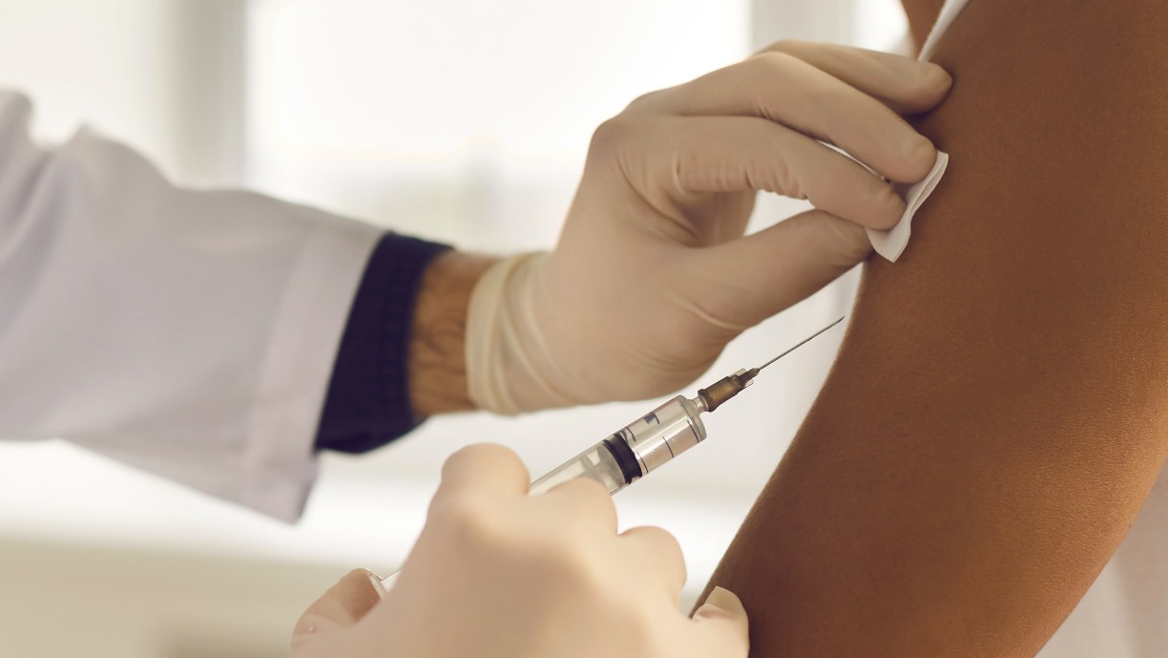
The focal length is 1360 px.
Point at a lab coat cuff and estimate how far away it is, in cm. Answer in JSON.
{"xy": [302, 371], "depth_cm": 47.9}
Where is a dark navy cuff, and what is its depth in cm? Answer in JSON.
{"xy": [377, 350], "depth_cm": 47.7}
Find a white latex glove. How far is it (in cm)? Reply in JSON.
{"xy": [696, 219], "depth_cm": 41.1}
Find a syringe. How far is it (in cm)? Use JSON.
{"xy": [648, 440], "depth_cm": 31.3}
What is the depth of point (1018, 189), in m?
0.281
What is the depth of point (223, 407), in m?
0.493
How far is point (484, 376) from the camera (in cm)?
48.0
